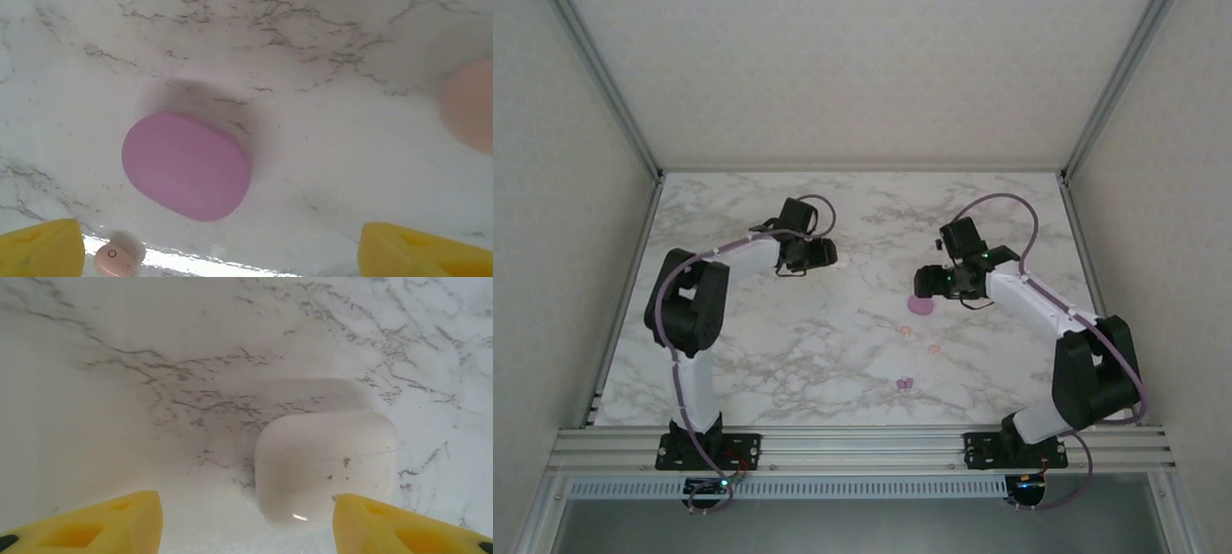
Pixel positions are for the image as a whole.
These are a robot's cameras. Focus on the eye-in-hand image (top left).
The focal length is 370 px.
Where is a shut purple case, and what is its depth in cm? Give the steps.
Location: (185, 165)
Endpoints: (126, 135), (244, 194)
Size in pixels = √((244 − 126)² + (194 − 135)²) = 132 px
Physical size ≈ 5.8 cm
Distance from the camera = focal length × physical size ÷ size in pixels = 370 × 5.8 ÷ 132 = 16.3 cm
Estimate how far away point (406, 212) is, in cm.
16.8
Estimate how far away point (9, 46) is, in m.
0.203
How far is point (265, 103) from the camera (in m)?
0.178
